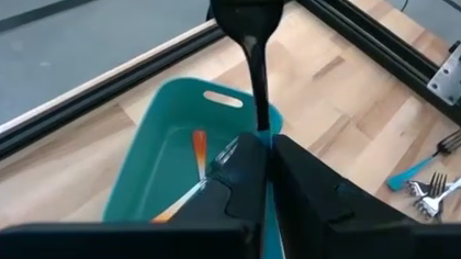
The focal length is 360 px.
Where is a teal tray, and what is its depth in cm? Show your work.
Pixel: (158, 176)
Opposite edges: (109, 197), (229, 89)
Apparent size = √((229 - 109)² + (197 - 89)²) = 161 px
True size ≈ 17.2 cm
Depth = focal length · true size / apparent size = 360 · 17.2 / 161 = 38.5 cm
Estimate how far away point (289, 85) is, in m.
0.542
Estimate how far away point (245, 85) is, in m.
0.524
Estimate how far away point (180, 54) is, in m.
0.517
